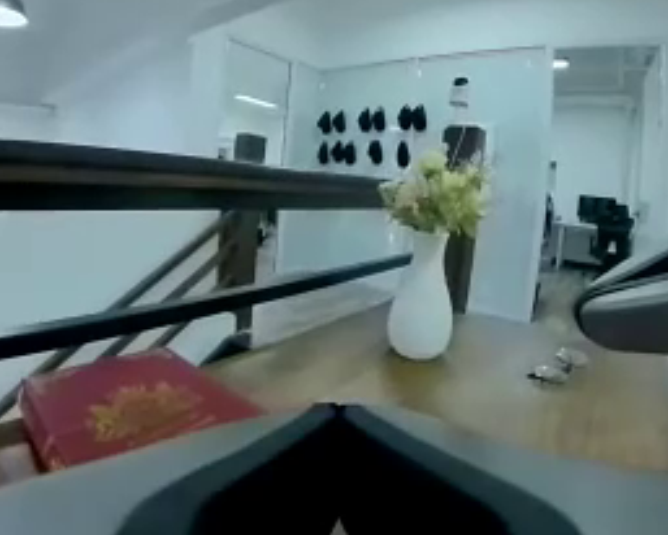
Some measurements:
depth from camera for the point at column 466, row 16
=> 301cm
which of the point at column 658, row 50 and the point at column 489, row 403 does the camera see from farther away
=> the point at column 658, row 50
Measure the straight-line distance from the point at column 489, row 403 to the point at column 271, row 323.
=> 256cm
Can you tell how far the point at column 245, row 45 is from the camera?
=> 327cm
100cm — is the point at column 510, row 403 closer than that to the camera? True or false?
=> true
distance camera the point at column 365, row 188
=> 88cm
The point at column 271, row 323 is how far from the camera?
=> 295cm
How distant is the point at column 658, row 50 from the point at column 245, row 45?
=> 359cm
